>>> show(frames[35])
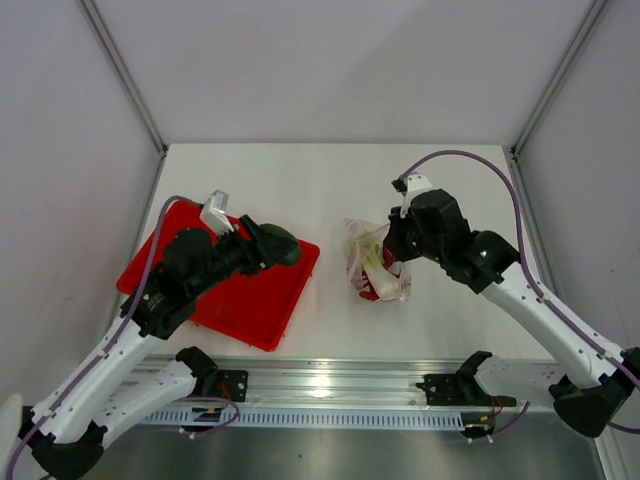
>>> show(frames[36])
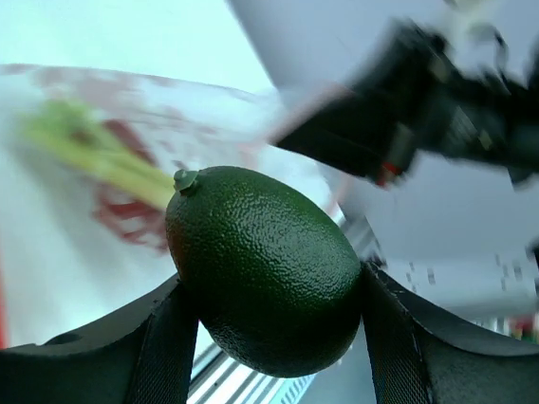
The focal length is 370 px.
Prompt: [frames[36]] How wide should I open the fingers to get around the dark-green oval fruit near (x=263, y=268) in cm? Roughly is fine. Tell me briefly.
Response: About 5 cm across.

